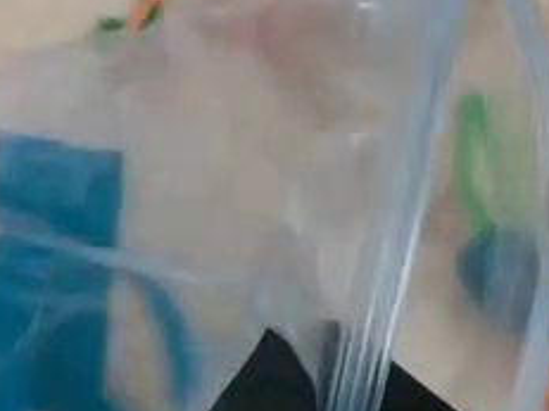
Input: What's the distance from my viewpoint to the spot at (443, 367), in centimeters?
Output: Roughly 26.6 cm from the viewpoint.
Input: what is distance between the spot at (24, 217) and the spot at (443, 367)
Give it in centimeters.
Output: ~14.7 cm
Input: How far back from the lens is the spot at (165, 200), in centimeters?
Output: The spot at (165, 200) sits about 25.0 cm away.
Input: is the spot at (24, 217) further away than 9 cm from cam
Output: yes
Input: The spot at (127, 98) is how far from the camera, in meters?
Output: Its depth is about 0.263 m.
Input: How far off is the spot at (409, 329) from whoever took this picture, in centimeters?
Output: I'd estimate 26.8 cm.
